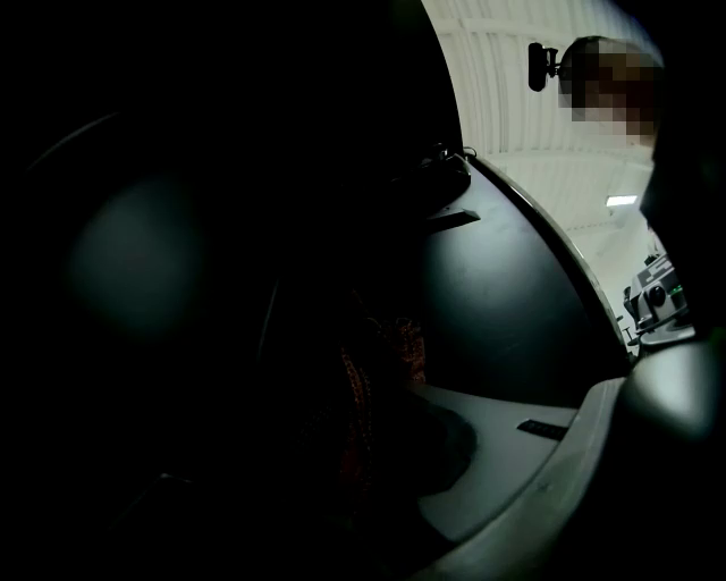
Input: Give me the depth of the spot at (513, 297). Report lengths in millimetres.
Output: About 111 millimetres.
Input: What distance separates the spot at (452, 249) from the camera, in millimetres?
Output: 153 millimetres from the camera.
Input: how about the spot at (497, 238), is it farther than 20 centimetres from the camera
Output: No
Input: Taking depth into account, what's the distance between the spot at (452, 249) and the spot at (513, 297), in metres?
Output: Somewhere around 0.071 metres.
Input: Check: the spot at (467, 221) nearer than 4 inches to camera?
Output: No
